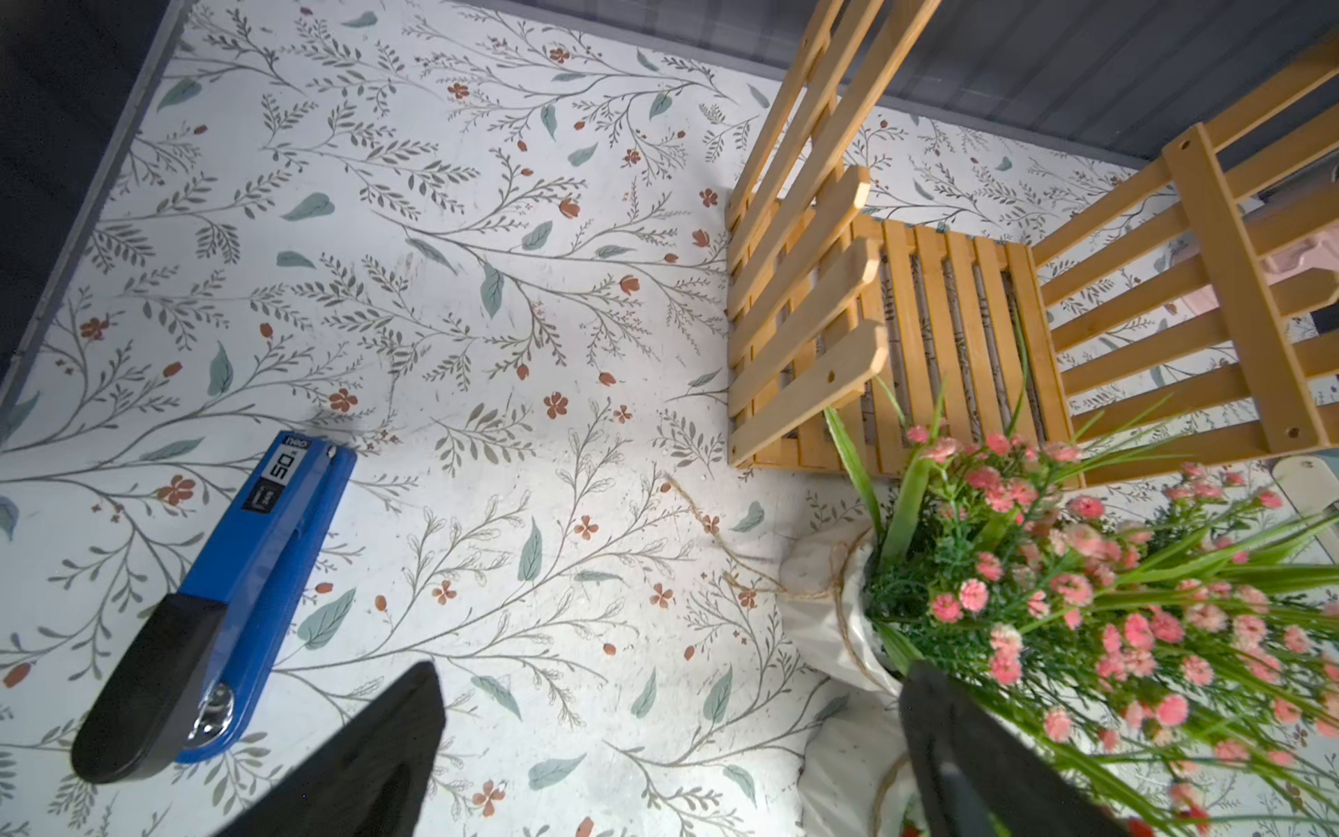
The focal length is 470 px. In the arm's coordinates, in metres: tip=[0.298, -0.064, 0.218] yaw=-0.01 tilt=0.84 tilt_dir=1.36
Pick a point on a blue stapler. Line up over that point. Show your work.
Blue stapler: at (174, 707)
Spot straight below the gripper: (596, 627)
Gap right in the image ≈ -0.174 m
Gap up in the image ≈ -0.024 m
Image right, in the arm's axes = (cos(yaw), sin(yaw)) = (cos(-0.01), sin(-0.01)) = (1.000, -0.010)
Image up, in the arm's axes = (-sin(yaw), cos(yaw)) = (0.010, 1.000)
Move = gap right * image right + gap up * image up = -0.174 * (1.000, -0.010) + (-0.024) * (0.010, 1.000) = (-0.174, -0.022) m
New position = tip + move = (0.298, -0.064) + (-0.174, -0.022) = (0.124, -0.086) m
Distance to move = sqrt((-0.174)^2 + (-0.022)^2) = 0.175 m
Lined up to begin with (within 0.02 m)? 0.175 >= 0.02, so no
